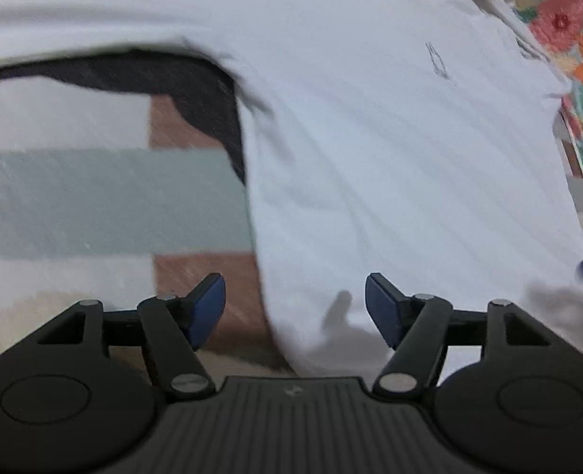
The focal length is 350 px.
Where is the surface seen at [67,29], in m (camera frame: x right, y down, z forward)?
(-0.152, -0.134, 0.173)

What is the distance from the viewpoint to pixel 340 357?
20.1 centimetres

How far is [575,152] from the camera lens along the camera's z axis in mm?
484

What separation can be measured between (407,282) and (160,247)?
0.534 ft

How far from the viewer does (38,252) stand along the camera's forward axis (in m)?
0.15

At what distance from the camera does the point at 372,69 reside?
275 millimetres

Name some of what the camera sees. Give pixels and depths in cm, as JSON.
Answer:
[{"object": "white shirt", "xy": [382, 118], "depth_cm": 26.5}, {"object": "dark garment", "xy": [174, 84], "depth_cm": 20.3}, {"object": "checked blanket", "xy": [64, 199], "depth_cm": 16.3}]

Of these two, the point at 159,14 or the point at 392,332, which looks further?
the point at 159,14

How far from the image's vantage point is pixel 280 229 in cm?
20.9

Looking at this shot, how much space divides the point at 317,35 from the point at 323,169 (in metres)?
0.12

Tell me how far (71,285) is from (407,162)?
0.808 ft

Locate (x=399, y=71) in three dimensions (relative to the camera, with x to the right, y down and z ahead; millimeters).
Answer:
(100, -150, 290)

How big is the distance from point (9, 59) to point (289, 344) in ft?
0.83

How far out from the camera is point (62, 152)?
0.17 m

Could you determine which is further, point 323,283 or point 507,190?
point 507,190

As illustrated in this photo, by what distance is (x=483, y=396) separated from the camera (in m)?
0.06

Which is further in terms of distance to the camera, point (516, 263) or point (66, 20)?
point (516, 263)

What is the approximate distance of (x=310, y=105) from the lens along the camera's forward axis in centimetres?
23.8
